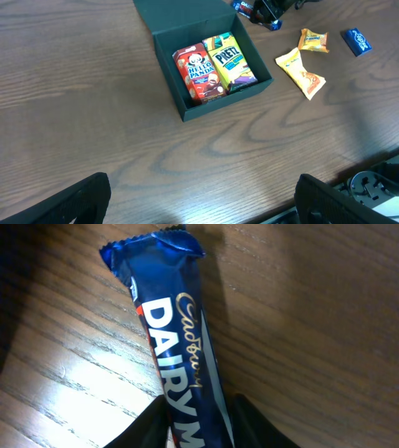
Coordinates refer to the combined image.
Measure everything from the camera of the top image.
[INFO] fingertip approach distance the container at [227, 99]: 314 millimeters
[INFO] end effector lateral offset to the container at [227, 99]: 55 millimeters to the right
